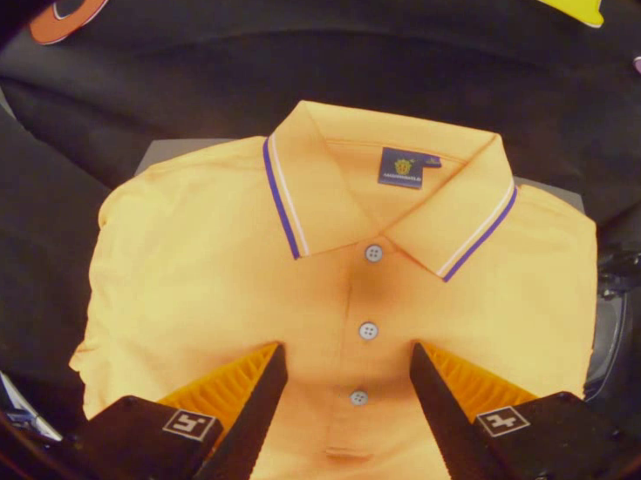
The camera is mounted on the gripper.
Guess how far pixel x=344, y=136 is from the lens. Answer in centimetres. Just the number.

15.0

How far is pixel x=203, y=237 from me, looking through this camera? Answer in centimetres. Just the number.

13.9

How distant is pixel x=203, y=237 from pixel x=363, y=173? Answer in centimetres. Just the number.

9.3

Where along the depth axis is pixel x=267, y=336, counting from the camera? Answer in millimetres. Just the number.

126

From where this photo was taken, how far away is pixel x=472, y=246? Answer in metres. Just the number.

0.126

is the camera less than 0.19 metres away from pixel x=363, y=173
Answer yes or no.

yes

